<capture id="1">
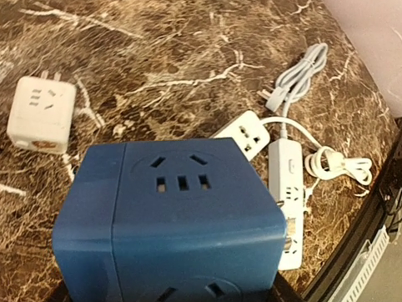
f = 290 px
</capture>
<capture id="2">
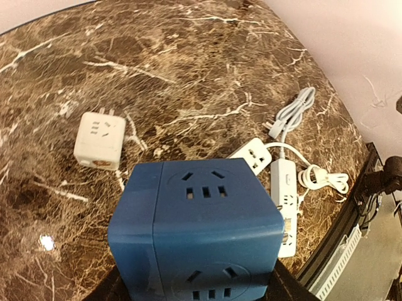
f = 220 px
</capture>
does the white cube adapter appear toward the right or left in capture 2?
left
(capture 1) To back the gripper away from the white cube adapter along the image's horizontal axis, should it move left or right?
right
